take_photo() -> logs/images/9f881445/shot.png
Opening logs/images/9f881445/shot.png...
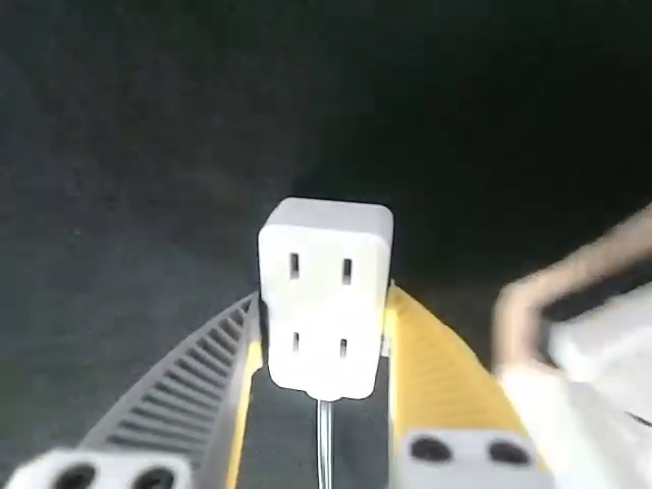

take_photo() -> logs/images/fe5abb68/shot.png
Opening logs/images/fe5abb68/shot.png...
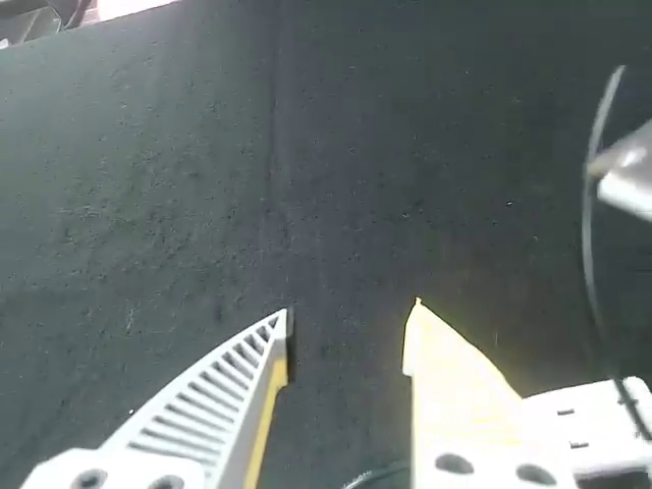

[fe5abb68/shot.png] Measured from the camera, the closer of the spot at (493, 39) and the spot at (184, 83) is the spot at (493, 39).
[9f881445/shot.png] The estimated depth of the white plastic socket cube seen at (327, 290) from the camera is 12 centimetres.
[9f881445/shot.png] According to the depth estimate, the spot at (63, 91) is 14 centimetres from the camera.
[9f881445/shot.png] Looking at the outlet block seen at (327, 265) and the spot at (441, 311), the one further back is the spot at (441, 311).
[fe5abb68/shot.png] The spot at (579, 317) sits 22 centimetres from the camera.
